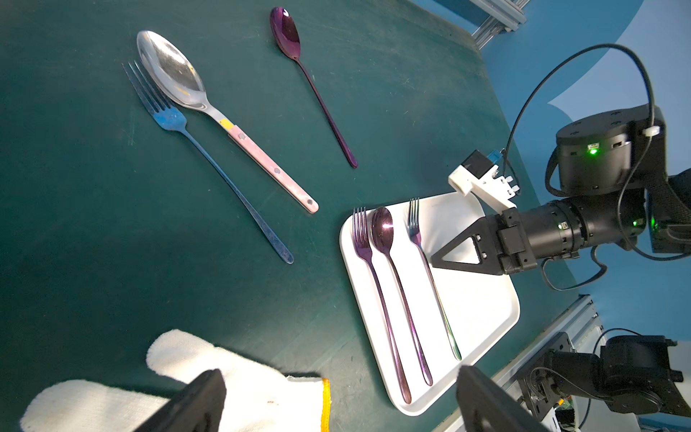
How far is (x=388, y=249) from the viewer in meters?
0.302

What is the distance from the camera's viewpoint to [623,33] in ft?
1.614

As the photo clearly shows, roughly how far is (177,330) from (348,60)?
0.396 metres

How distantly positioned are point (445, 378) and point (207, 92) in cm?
41.1

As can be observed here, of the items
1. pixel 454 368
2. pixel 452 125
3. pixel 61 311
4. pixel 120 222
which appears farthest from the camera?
pixel 452 125

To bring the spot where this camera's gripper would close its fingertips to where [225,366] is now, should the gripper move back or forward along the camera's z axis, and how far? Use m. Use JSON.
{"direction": "forward", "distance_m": 0.097}

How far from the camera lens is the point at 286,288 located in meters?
0.238

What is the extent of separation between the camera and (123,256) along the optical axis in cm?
18.5

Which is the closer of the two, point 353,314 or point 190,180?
point 190,180

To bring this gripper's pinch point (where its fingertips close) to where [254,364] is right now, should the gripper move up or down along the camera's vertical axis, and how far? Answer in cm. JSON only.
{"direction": "down", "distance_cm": 5.5}

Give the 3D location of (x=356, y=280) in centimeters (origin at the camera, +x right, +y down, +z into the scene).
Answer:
(1.7, 5.4, 27.3)

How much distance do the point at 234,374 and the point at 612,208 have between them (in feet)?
1.253

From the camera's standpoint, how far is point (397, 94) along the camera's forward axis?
0.417 meters

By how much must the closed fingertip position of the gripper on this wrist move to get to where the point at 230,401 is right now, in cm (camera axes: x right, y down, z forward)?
(-8.6, 7.4, 9.2)

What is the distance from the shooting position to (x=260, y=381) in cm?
20.0

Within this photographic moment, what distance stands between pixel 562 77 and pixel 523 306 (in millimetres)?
522

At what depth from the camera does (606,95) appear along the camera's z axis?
0.519 meters

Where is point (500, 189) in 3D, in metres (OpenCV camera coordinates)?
(0.196, -0.046, 0.299)

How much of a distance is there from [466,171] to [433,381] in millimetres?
245

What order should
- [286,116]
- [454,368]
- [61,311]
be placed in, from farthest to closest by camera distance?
[454,368] > [286,116] > [61,311]

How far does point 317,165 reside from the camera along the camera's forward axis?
0.295 meters

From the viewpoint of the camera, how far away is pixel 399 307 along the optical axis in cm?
29.7

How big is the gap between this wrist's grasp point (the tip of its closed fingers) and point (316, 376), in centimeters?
16.0

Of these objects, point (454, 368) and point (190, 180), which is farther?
point (454, 368)

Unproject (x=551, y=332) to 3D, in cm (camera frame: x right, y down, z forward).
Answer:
(39.8, 18.1, 45.7)

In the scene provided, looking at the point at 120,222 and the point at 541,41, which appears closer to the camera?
the point at 120,222

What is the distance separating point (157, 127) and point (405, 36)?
1.570 feet
